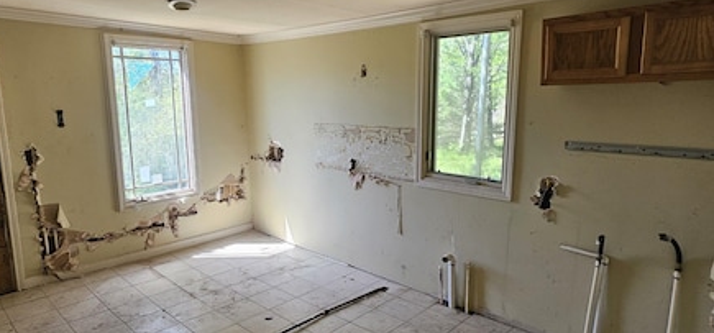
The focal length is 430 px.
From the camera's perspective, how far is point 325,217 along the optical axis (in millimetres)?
4590

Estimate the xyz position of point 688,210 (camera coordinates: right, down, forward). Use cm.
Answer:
(182, 25, 255)

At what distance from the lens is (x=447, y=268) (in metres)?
3.57

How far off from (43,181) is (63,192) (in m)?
0.20

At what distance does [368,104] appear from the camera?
3.98m

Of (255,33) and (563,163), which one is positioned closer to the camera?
(563,163)

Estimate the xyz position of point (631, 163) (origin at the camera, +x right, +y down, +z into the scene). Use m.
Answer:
(1.61, -0.02, 2.70)

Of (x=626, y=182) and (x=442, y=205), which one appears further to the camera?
(x=442, y=205)

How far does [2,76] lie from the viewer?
333 centimetres

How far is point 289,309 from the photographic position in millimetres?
3465

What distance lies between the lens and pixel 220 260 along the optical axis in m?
4.47

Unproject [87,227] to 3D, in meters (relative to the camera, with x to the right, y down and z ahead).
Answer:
(-2.64, 0.59, 3.96)

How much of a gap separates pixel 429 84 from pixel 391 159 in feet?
2.45

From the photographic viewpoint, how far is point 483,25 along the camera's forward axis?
10.5 ft

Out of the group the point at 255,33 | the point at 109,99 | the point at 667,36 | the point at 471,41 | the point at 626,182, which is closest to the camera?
the point at 667,36

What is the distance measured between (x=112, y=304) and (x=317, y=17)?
9.97 ft

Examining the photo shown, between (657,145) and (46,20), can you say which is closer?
(657,145)

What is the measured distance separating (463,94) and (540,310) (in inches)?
66.3

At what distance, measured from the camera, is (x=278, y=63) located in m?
4.73

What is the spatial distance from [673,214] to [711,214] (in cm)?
16

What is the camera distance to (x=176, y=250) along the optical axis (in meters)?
4.69

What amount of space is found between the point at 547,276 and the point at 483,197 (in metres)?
0.69

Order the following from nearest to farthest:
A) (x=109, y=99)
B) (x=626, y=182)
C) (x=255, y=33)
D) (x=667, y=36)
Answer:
(x=667, y=36), (x=626, y=182), (x=109, y=99), (x=255, y=33)
